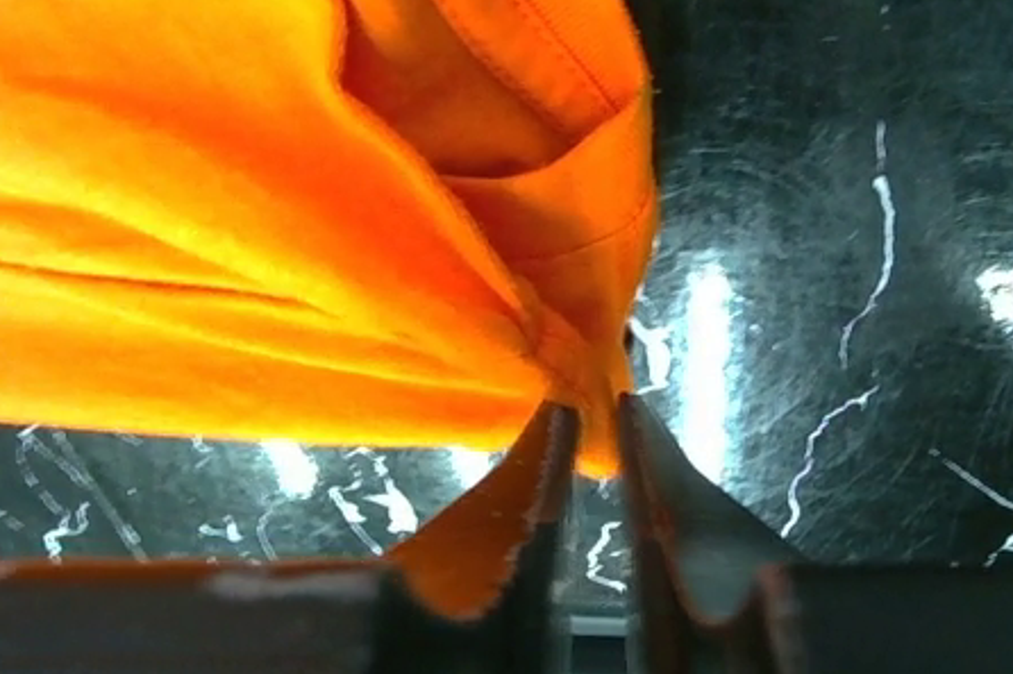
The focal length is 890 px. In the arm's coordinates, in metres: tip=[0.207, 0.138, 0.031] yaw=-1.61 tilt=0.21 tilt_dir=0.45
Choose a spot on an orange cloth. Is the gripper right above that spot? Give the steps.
Orange cloth: at (262, 82)
Going straight down, the gripper lands at: (599, 392)
Error right in the image ≈ -0.051 m
Error up in the image ≈ 0.052 m
Image right, in the arm's axes = (cos(yaw), sin(yaw)) = (cos(-1.61), sin(-1.61)) = (-0.039, -0.999)
Image up, in the arm's axes = (-sin(yaw), cos(yaw)) = (0.999, -0.039)
Move = error right · image right + error up · image up = -0.051 · (-0.039, -0.999) + 0.052 · (0.999, -0.039) = (0.054, 0.049) m
New position = tip + move = (0.207, 0.138) + (0.054, 0.049) = (0.261, 0.187) m
Distance to move = √(0.054² + 0.049²) = 0.073 m
Lined up (within 0.02 m)? 0.073 ≥ 0.02, so no
